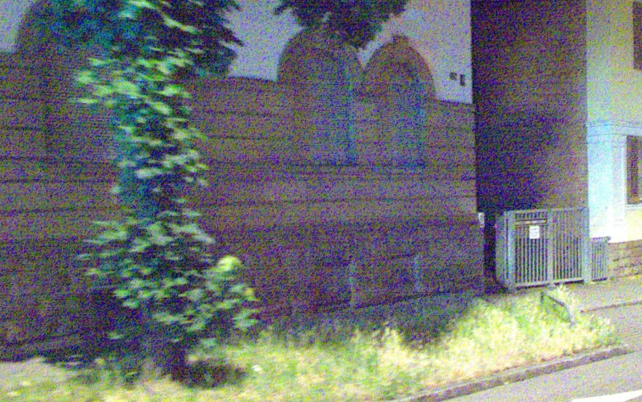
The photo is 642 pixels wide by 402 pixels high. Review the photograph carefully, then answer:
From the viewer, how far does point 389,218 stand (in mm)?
10285

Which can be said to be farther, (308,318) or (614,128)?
(614,128)

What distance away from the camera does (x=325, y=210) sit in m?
9.49

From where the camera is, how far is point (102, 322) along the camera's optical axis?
24.9 ft

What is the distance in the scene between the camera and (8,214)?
7073mm

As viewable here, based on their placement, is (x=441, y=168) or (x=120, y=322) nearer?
(x=120, y=322)

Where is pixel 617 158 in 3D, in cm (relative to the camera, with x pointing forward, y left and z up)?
(1447, -676, 95)

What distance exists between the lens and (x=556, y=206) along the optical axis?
1304 cm

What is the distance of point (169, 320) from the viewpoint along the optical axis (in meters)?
5.21

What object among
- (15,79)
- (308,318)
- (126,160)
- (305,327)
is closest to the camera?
(126,160)

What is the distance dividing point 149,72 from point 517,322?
530 cm

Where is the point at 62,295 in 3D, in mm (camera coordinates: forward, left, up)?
(7282, 2794, -987)

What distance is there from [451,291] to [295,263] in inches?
130

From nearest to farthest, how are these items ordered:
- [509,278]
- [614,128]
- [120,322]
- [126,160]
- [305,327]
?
1. [126,160]
2. [120,322]
3. [305,327]
4. [509,278]
5. [614,128]

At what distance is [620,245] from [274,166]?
936 cm

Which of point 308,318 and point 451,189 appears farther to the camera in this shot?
point 451,189

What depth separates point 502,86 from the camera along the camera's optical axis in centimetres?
1684

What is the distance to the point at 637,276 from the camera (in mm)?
14747

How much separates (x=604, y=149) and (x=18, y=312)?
12493mm

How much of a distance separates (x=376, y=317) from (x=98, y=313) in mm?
3666

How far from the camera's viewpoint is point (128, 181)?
5098mm

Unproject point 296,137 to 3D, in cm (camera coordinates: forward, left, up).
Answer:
(940, 34, 87)

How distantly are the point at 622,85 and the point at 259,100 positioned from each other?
9690 mm
